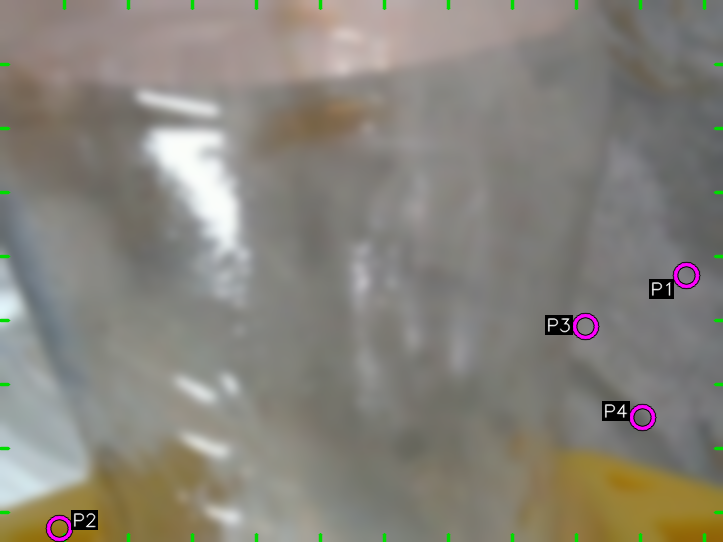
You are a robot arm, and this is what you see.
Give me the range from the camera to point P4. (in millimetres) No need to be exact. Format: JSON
{"answer_mm": 155}
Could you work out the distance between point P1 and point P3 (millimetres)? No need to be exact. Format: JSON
{"answer_mm": 29}
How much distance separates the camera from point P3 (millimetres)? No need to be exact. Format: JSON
{"answer_mm": 156}
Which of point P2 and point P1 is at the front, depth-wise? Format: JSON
{"answer": "point P2"}
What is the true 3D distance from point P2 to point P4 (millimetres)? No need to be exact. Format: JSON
{"answer_mm": 131}
